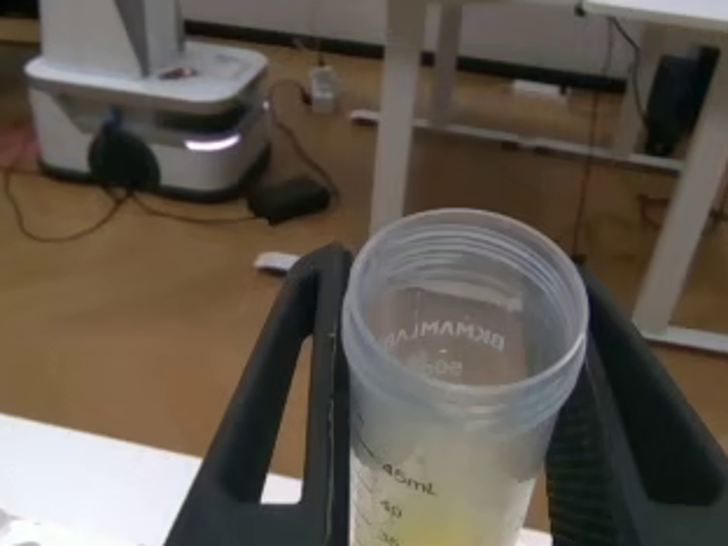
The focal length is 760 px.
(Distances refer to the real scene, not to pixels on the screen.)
distance from the spot at pixel 236,57 to the spot at pixel 514,166?
=> 0.89 meters
If I'm looking through this camera, how far away is the spot at pixel 176,110?
=> 1.90 meters
Distance from camera to the spot at pixel 514,166: does it exceed 3 meters? Write 1 for yes and 0 for no.
=> 0
does the spot at pixel 362,225 sit further than 2.6 meters away from the lens
Write 1 for yes and 0 for no.
=> 0
